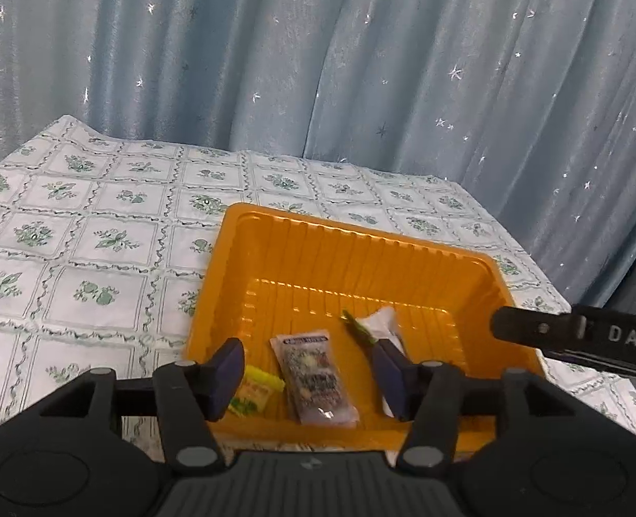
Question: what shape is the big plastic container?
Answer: rectangular with rounded corners

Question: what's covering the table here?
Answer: a white cloth with a grid of green floral prints covers it.

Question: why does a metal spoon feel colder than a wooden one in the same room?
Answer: metal conducts heat away from your hand faster than wood does.

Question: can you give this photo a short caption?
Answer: gripper reaching toward packets in a tray

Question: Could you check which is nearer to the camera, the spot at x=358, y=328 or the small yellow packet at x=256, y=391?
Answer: small yellow packet

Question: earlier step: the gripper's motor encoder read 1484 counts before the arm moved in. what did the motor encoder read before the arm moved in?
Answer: 1484 counts

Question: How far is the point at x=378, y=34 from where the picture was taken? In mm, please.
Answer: 592

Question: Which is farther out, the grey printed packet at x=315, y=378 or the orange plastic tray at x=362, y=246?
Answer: orange plastic tray

